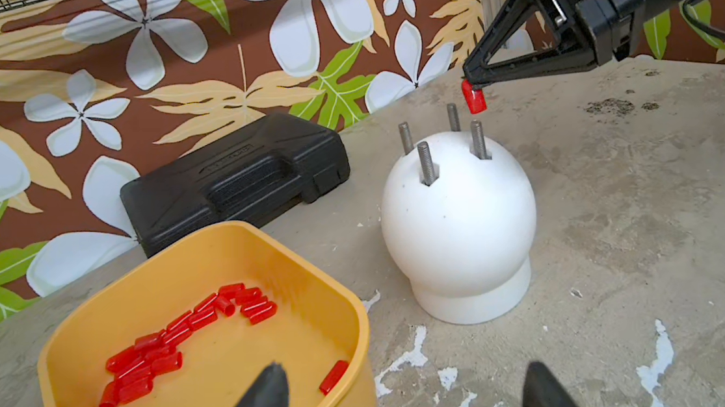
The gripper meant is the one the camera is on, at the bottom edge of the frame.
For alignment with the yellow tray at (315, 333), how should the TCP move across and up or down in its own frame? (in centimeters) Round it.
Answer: left by 7 centimetres; down by 19 centimetres
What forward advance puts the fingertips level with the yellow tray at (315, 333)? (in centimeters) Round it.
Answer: approx. 18 centimetres
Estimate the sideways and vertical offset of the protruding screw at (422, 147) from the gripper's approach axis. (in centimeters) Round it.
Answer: right by 1 centimetre and down by 5 centimetres
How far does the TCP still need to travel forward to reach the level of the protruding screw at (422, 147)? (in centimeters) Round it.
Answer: approx. 20 centimetres
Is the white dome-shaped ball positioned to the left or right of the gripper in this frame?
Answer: right
